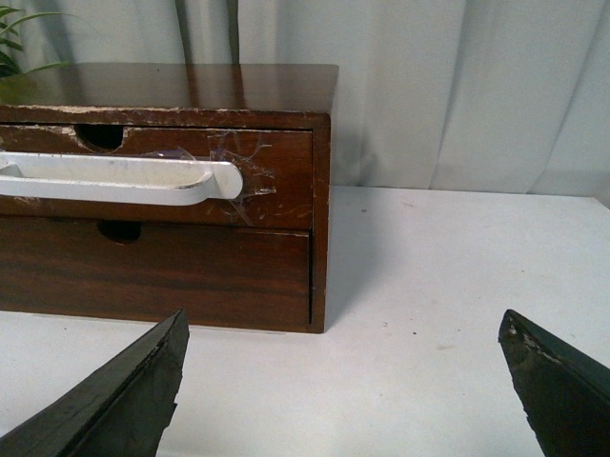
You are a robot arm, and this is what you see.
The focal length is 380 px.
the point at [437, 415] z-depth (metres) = 0.297
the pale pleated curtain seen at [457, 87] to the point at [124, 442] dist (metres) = 0.611
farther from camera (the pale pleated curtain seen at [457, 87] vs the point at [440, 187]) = point at [440, 187]
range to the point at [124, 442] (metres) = 0.074
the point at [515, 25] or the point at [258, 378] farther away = point at [515, 25]
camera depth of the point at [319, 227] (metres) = 0.299
